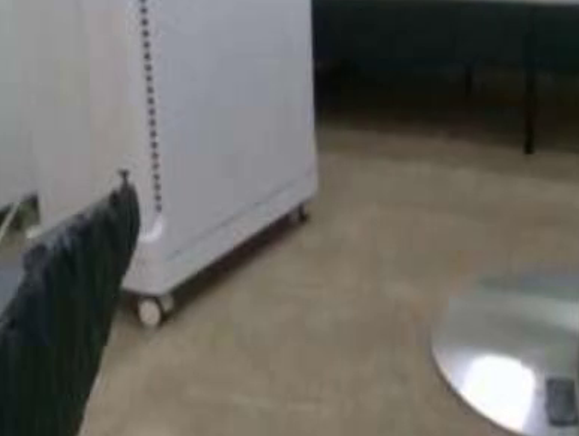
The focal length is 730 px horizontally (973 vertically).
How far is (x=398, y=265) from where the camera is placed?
1.464 m

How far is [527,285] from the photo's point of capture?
1.314 metres

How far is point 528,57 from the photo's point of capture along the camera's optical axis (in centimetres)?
209.9

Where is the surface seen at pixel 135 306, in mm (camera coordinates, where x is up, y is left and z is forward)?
(-119, 273, 1353)

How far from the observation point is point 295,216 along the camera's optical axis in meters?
1.697

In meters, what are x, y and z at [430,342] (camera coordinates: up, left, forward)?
(-0.153, -0.232, 1.175)

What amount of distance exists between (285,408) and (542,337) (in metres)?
0.431

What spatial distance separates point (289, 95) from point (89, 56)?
456 millimetres

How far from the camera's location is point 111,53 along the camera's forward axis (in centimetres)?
120.4

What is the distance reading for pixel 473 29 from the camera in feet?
7.066

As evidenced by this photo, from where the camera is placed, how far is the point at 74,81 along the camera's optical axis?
1.262 metres

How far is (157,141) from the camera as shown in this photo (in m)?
1.231

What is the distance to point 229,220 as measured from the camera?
140.8cm

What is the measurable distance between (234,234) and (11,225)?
60.1 cm

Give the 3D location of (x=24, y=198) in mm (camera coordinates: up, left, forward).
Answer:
(34, 602, 1755)
